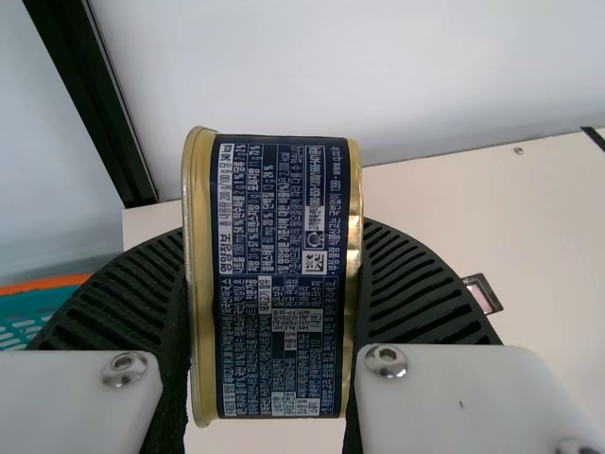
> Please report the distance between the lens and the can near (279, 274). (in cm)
About 10.0 cm.
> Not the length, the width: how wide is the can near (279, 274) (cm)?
Something like 4.7 cm.
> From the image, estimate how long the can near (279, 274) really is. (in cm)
8.2 cm or so.
